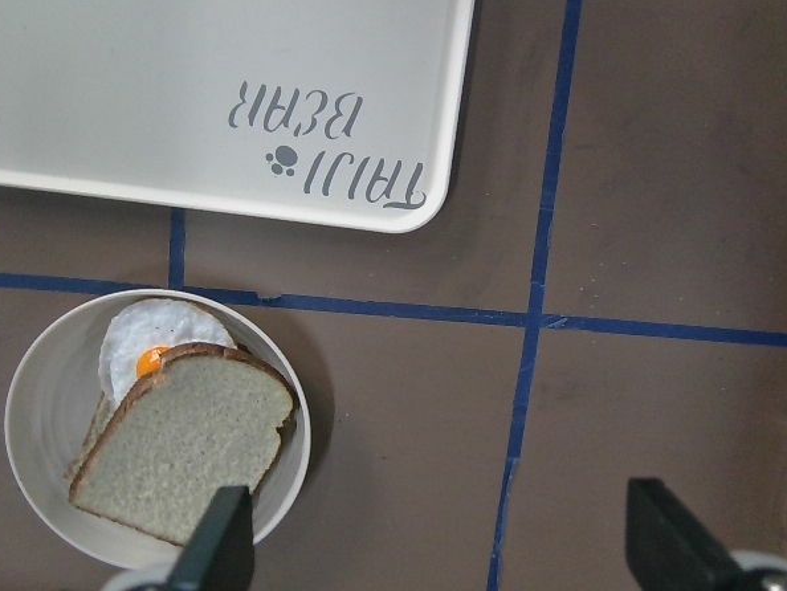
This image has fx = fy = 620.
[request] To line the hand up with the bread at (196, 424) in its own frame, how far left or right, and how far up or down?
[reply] left 0.136 metres, down 0.065 metres
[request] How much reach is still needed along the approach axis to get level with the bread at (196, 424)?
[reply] 0.229 metres
